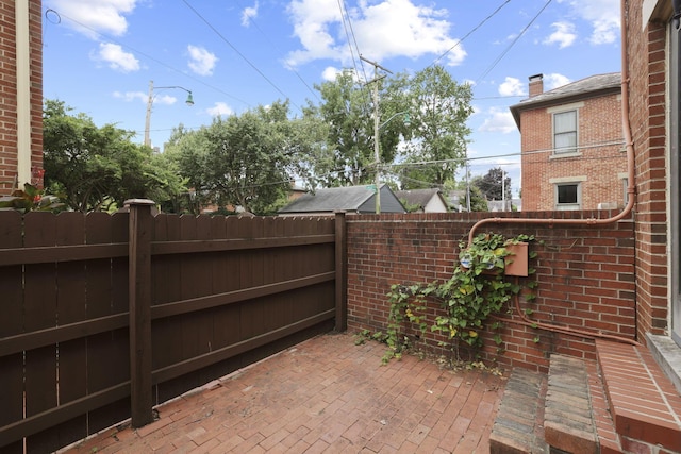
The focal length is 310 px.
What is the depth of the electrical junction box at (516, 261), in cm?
274.8
